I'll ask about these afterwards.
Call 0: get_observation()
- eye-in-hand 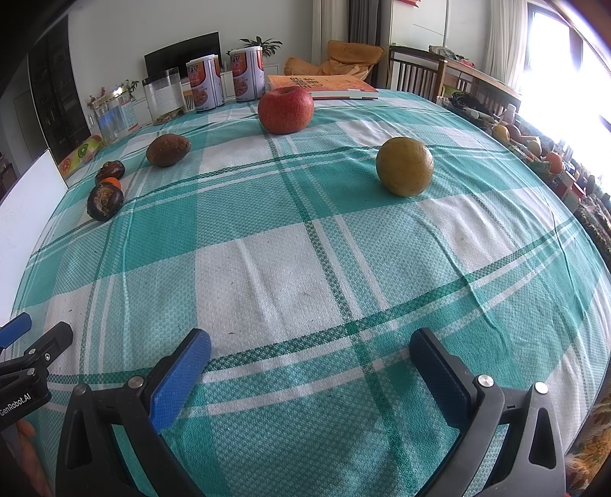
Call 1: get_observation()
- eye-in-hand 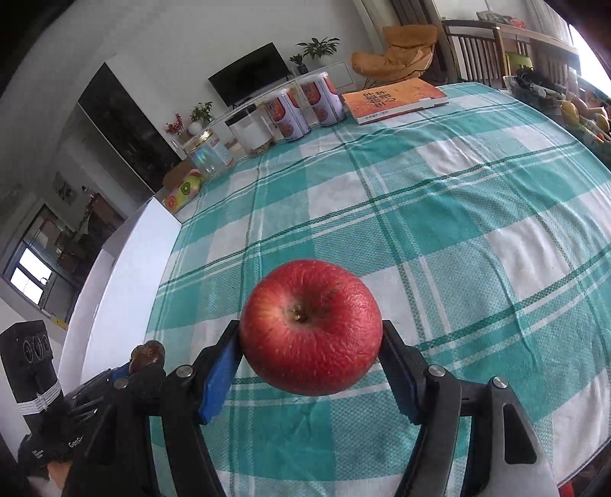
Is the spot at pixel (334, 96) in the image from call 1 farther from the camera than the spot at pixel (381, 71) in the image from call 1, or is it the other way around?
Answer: The spot at pixel (381, 71) in the image from call 1
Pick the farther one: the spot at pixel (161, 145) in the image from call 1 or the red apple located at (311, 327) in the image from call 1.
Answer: The spot at pixel (161, 145) in the image from call 1
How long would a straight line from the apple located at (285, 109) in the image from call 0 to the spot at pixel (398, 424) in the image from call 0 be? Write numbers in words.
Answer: Twenty-nine centimetres
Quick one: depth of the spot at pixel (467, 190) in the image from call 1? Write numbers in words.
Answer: Twenty-one centimetres
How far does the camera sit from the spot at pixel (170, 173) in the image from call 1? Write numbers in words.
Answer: Two hundred forty-six centimetres
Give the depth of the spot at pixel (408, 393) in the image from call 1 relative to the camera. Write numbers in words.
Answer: Seven centimetres
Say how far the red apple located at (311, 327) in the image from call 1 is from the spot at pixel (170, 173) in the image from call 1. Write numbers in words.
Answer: Three hundred seventeen centimetres
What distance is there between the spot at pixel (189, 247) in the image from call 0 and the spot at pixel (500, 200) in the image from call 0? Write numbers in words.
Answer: Thirty centimetres
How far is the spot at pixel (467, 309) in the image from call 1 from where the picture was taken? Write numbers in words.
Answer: Fifteen centimetres
